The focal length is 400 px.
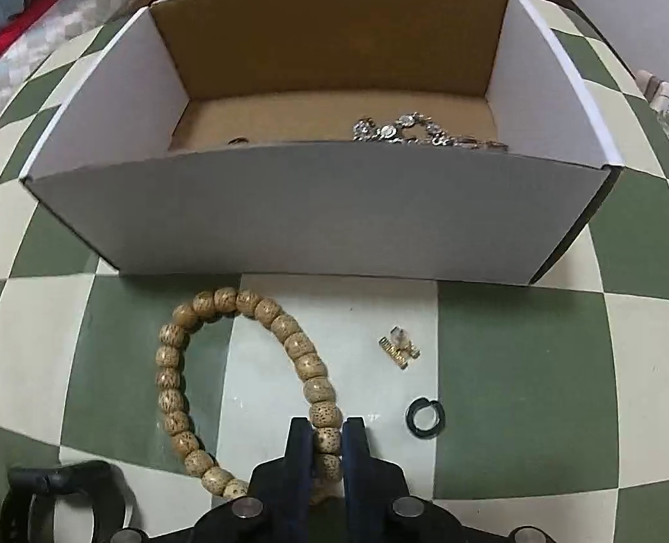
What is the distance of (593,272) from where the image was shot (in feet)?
0.474

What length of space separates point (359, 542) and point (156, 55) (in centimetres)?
21.8

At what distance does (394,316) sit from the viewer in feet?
0.466

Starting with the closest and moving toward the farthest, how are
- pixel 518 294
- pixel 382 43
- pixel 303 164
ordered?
pixel 303 164 < pixel 518 294 < pixel 382 43

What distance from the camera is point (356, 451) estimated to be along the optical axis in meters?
0.096

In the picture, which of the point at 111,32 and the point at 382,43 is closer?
the point at 382,43

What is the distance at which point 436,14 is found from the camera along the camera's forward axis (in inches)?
6.10

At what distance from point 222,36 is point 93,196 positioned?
118mm

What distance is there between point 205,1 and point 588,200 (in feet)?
0.602

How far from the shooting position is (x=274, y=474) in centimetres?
8.4

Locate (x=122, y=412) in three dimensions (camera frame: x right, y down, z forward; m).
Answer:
(-0.084, 0.053, 0.132)

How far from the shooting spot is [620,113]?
19.4cm

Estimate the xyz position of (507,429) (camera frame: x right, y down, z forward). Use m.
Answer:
(0.061, 0.053, 0.120)

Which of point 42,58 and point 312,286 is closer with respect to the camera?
point 312,286

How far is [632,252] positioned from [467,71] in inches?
4.79

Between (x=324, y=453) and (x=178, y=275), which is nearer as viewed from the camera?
(x=324, y=453)

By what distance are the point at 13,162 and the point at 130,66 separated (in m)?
0.168

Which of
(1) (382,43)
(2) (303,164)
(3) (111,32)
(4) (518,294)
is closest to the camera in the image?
(2) (303,164)

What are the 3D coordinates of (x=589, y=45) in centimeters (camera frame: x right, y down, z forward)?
(20.7, -19.7, 23.5)

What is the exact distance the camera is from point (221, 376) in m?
0.136

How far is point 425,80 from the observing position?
0.191 meters

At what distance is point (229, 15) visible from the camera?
0.162 m

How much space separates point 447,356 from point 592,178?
79mm
